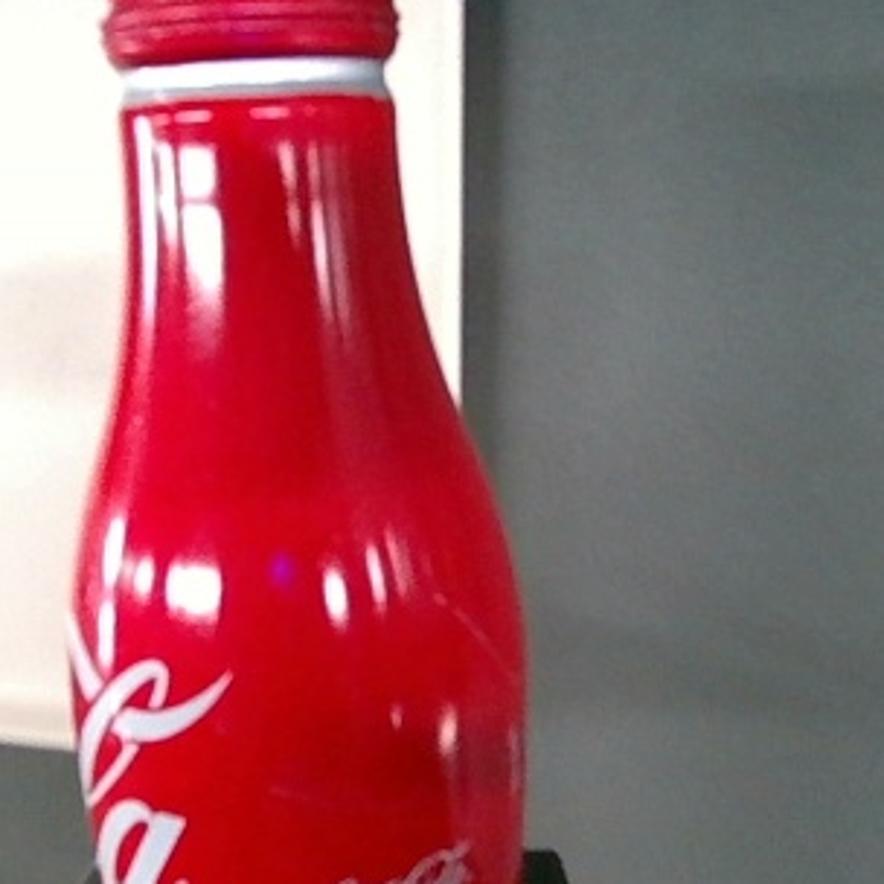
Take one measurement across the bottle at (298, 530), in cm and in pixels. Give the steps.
Physical size ≈ 4.3 cm
Opposite edges: (82, 530), (501, 530)
Apparent size = 501 - 82 = 419 px
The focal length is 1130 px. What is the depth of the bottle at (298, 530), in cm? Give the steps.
Depth = focal length * physical size / apparent size = 1130 * 4.3 / 419 = 11.6 cm
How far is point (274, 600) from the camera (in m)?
0.10
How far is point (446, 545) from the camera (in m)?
0.11
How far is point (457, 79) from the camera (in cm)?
24.6
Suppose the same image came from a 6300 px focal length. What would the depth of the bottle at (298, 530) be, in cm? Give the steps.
Depth = focal length * physical size / apparent size = 6300 * 4.3 / 419 = 64.7 cm
